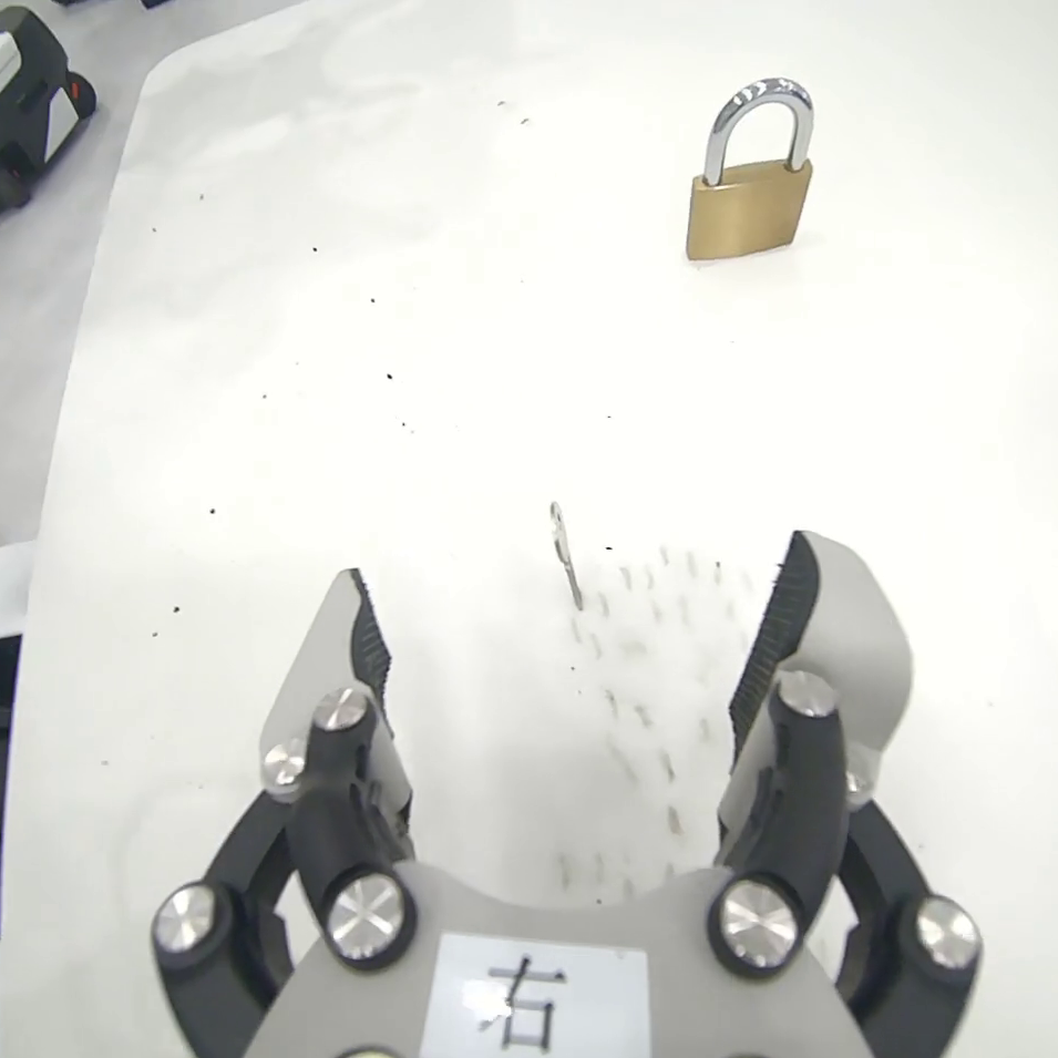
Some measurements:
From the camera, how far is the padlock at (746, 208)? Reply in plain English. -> I'd estimate 7.8 inches.
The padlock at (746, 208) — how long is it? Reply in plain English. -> Best guess, 2.3 inches.
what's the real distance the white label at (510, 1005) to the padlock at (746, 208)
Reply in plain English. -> Around 9.6 inches, point to point.
